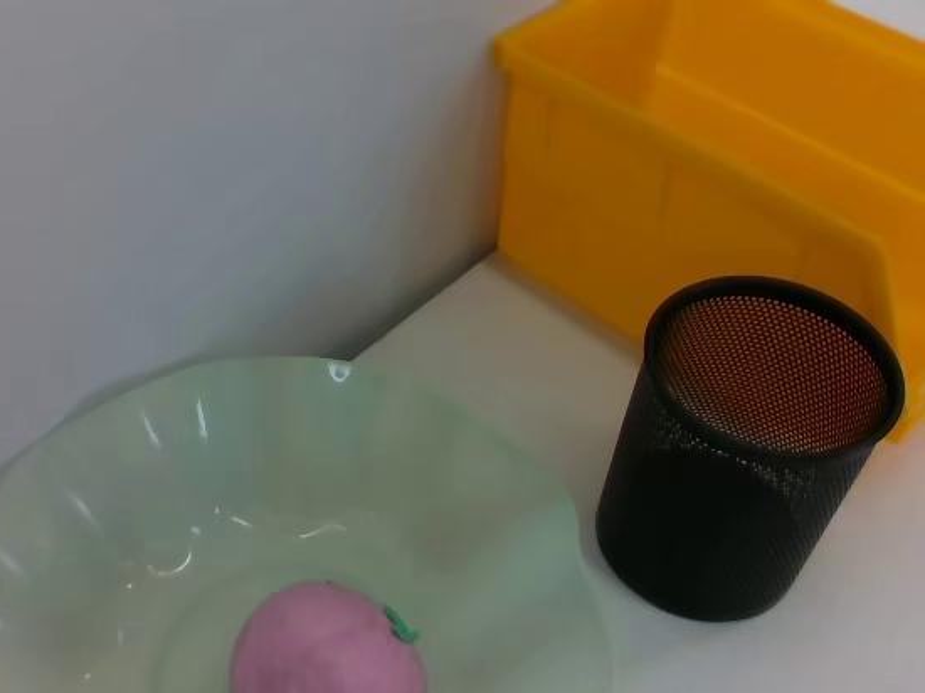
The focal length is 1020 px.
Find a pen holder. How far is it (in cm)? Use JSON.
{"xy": [740, 456], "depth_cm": 31.8}
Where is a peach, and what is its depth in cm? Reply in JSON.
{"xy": [327, 687], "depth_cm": 30.7}
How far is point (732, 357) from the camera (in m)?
0.388
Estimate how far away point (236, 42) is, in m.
0.339
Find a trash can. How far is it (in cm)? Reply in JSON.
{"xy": [690, 152], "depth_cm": 39.2}
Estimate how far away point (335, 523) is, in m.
0.410
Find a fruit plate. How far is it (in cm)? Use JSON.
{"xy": [103, 488], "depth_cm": 37.6}
